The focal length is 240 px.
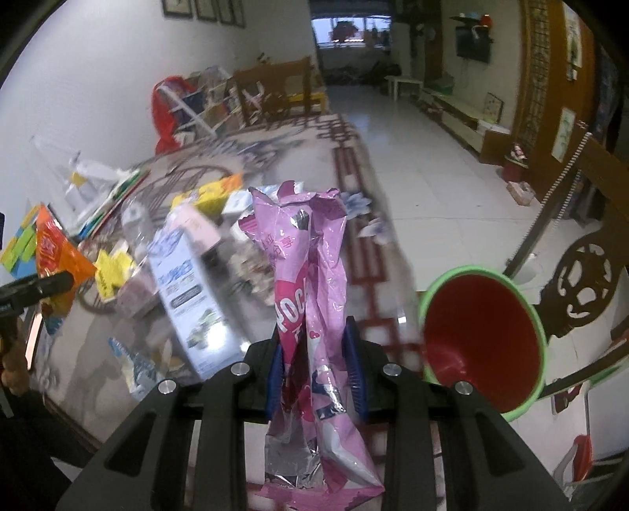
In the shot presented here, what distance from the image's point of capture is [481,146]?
176.2 centimetres

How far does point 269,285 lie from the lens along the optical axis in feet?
0.800

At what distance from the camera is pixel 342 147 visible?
488 mm

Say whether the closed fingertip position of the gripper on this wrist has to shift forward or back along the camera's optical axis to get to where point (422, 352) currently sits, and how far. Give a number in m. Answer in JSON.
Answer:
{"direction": "forward", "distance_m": 0.080}

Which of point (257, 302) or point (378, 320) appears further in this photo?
point (257, 302)

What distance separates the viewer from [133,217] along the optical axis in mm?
335

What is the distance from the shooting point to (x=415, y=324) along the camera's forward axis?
225mm

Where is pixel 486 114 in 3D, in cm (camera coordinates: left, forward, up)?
(-199.6, 186.3, 175.0)

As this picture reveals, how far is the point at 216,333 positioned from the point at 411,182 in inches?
72.09

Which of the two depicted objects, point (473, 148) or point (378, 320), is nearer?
point (378, 320)

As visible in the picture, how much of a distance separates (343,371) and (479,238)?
5.096 feet

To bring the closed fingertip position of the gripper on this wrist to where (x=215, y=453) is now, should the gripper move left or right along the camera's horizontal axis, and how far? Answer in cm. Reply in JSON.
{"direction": "left", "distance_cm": 2.5}

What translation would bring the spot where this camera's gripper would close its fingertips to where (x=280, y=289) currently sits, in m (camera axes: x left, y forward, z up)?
(0.015, -0.033, 0.027)

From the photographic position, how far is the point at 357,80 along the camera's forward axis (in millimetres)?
4028

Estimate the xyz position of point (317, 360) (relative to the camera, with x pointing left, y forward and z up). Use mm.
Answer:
(-1, 91, -38)

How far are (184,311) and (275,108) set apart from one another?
1241 millimetres

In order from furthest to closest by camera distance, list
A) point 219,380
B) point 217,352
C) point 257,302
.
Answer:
1. point 257,302
2. point 217,352
3. point 219,380

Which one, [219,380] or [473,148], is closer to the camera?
[219,380]

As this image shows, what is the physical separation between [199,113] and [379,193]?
123.7 cm

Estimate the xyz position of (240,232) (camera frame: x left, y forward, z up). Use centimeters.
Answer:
(8.7, 27.2, 3.7)

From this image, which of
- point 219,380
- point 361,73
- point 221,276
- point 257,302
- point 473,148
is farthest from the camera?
point 361,73

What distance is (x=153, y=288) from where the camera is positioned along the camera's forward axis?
0.238 metres

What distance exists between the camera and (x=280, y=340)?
9.7 centimetres

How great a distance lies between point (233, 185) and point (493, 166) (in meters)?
2.579

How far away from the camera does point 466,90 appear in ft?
6.798

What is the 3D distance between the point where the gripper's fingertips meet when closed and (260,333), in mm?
127

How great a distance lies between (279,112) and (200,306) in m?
1.232
